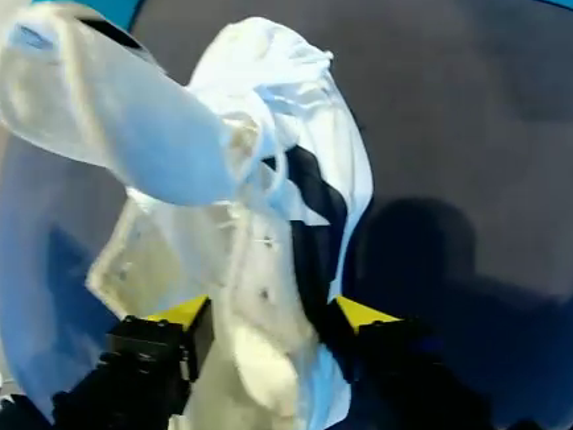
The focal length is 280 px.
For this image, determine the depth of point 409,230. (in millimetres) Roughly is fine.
161

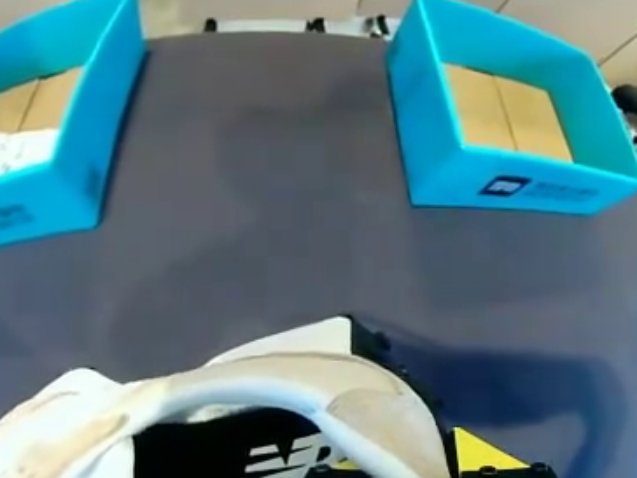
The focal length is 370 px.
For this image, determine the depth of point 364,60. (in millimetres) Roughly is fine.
563

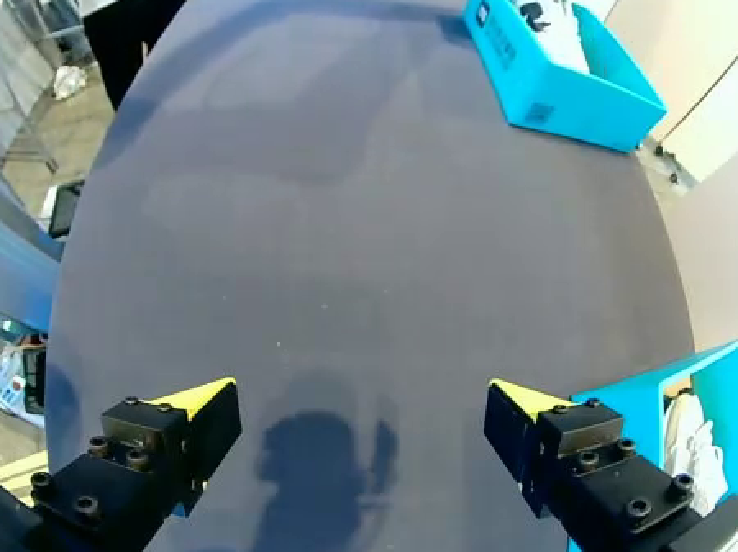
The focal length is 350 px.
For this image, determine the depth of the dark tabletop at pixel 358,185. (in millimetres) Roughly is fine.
406

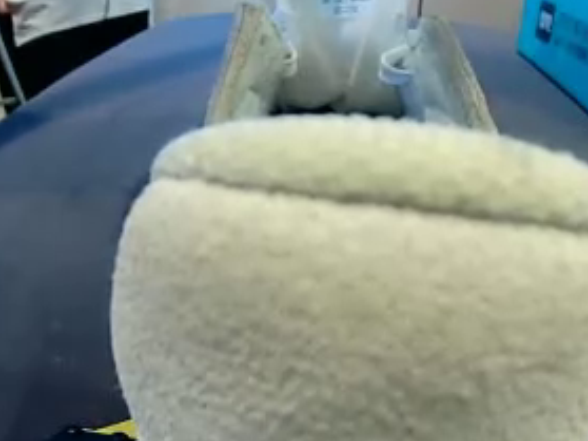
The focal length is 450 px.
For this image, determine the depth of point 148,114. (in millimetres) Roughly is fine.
375

